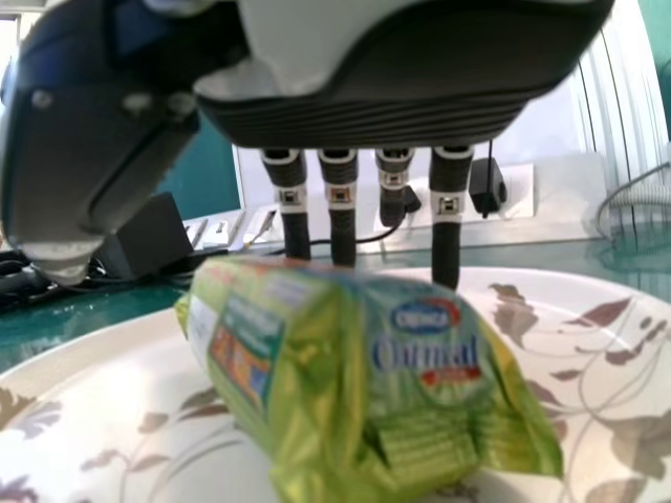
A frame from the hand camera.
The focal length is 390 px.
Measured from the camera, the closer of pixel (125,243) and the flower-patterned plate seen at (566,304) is the flower-patterned plate seen at (566,304).
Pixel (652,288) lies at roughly 21.1 cm from the camera.
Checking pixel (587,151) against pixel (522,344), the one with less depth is pixel (522,344).
